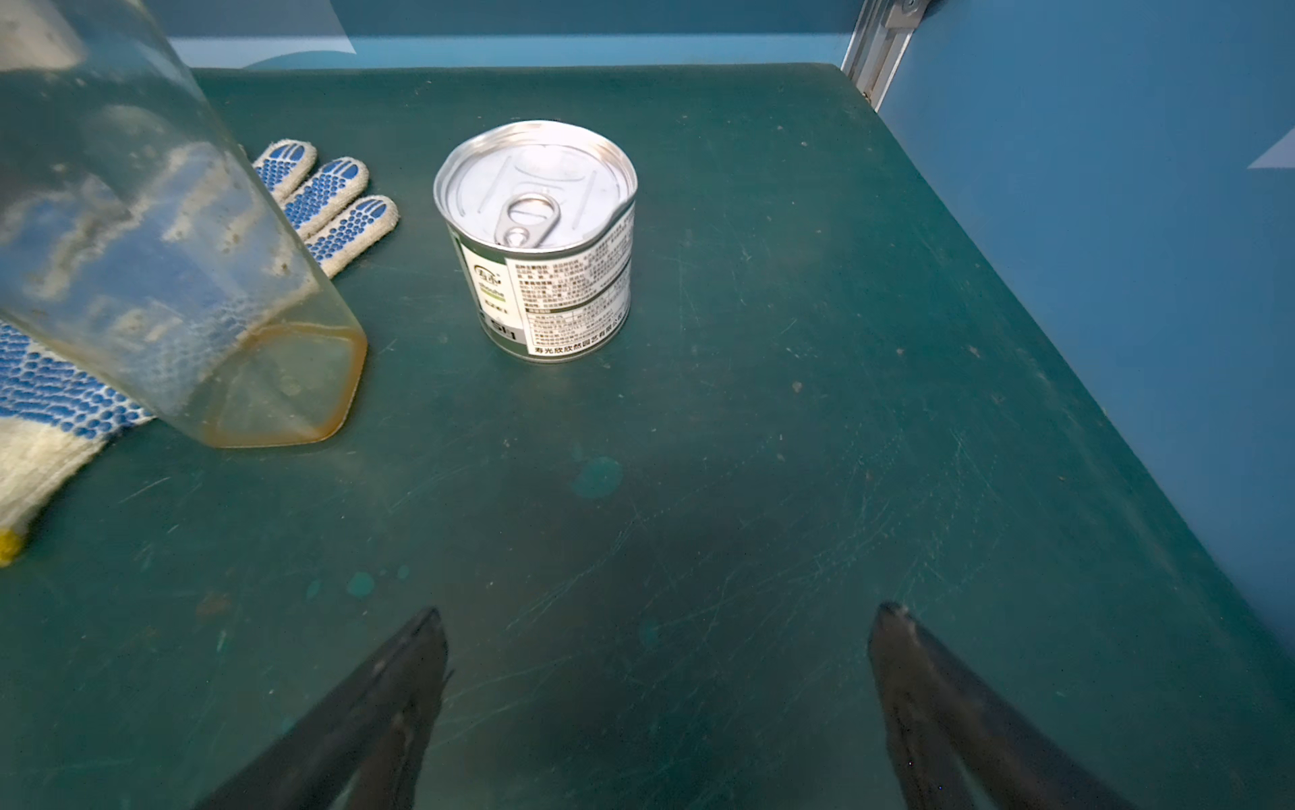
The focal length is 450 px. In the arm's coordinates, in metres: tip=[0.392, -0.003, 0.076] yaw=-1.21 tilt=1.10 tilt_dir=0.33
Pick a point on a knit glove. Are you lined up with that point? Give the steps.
Knit glove: pixel (339, 234)
Where the gripper would land if lowered vertically: (635, 672)
Error right in the picture ≈ -0.158 m
Error up in the picture ≈ 0.175 m
Picture right, in the arm's axes = (cos(yaw), sin(yaw)) = (cos(-1.21), sin(-1.21)) = (0.353, -0.936)
Picture up, in the arm's axes = (-sin(yaw), cos(yaw)) = (0.936, 0.353)
Move = error right × picture right + error up × picture up = -0.158 × (0.353, -0.936) + 0.175 × (0.936, 0.353) = (0.108, 0.210) m
Target = tip + move = (0.392, -0.003) + (0.108, 0.210) = (0.500, 0.207) m
Distance to move = √(0.108² + 0.210²) = 0.236 m
Lined up (within 0.02 m)? 0.236 ≥ 0.02, so no
